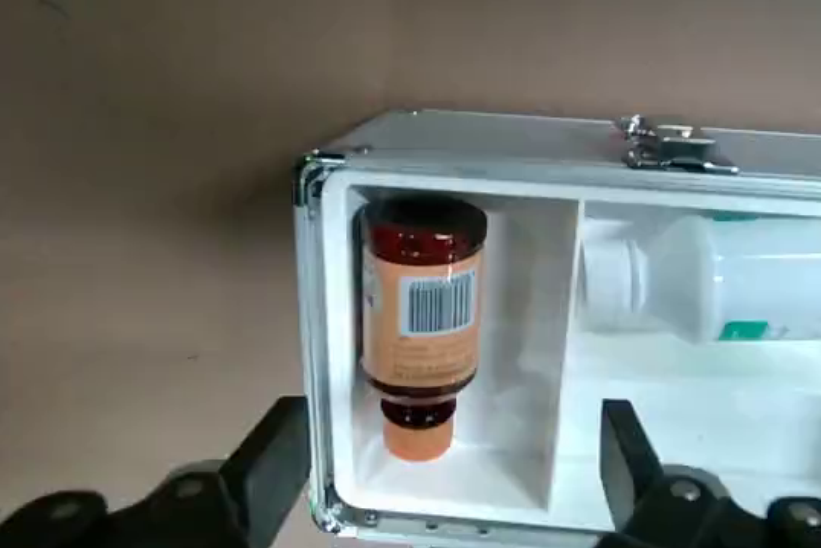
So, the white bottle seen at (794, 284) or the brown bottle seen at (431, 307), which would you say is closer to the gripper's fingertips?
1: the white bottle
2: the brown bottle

2: the brown bottle

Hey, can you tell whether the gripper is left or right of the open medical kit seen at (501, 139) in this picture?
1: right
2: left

2: left

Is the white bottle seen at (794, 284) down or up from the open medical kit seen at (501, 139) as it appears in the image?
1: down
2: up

1: down

